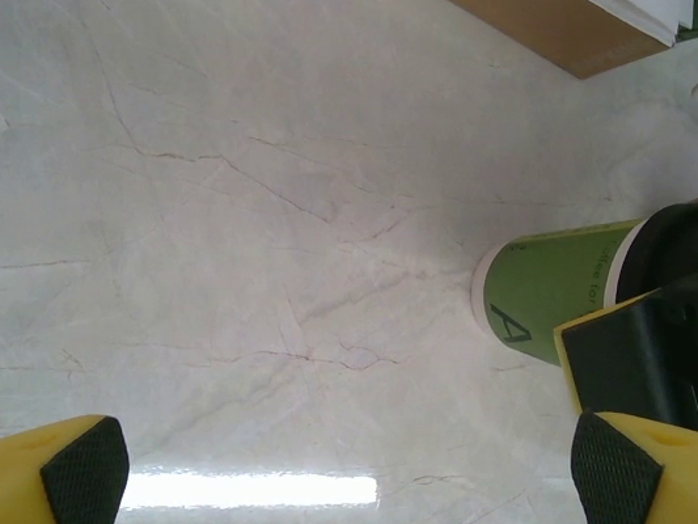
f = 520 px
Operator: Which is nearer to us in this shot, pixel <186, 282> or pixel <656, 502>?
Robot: Pixel <656, 502>.
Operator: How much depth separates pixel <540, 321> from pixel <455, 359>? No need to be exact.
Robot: 5 centimeters.
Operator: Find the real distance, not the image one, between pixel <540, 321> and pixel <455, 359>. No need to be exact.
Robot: 6 centimeters.
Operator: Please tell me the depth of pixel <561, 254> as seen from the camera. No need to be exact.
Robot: 24 centimeters.
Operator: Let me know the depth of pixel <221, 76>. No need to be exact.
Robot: 23 centimeters.
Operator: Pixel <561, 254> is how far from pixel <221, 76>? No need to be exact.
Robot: 18 centimeters.
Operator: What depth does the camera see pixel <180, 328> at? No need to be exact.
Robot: 22 centimeters.
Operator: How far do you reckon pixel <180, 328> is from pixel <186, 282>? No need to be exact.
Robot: 2 centimeters.
